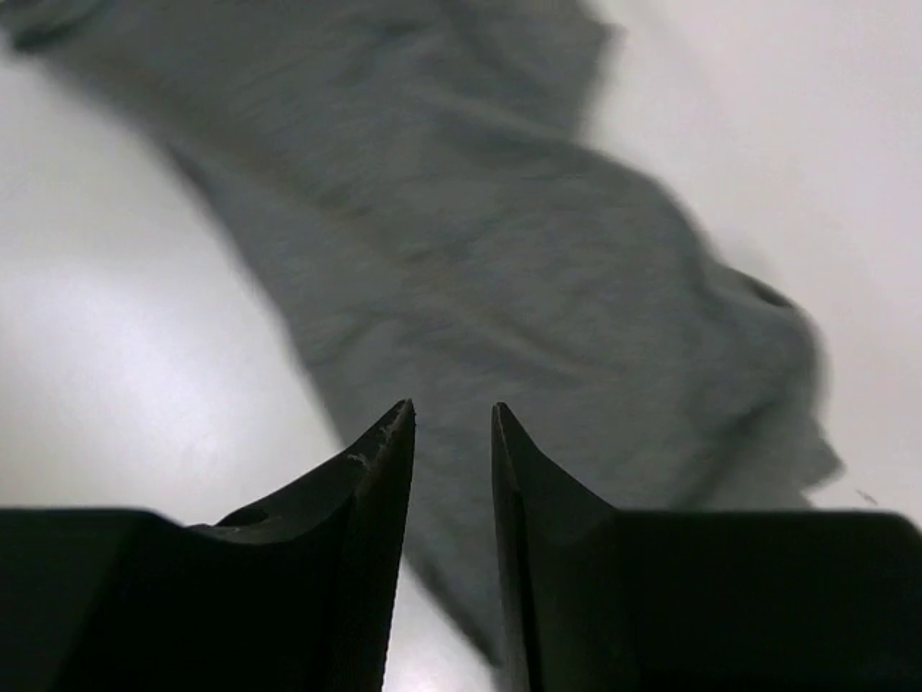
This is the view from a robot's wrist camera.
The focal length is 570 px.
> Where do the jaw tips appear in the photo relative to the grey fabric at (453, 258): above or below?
Below.
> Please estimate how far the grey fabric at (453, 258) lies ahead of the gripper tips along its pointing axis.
13.8 centimeters.
